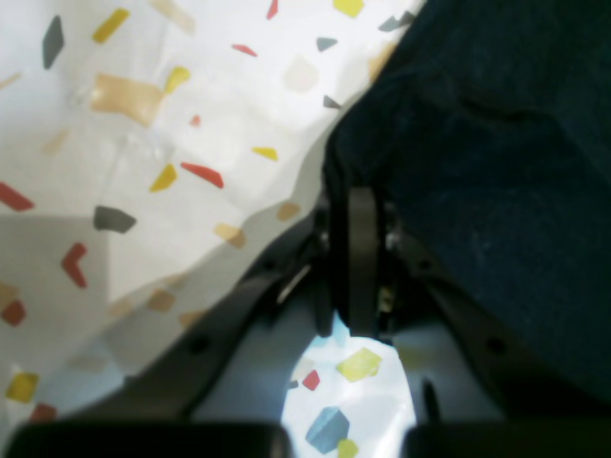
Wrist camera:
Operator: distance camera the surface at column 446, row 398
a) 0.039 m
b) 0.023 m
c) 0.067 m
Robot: c)
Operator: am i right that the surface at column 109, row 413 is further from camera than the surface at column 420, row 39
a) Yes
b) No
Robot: b)
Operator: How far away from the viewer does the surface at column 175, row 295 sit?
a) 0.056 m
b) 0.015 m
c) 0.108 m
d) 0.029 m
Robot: c)
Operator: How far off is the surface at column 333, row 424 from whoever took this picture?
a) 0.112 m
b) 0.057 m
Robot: a)
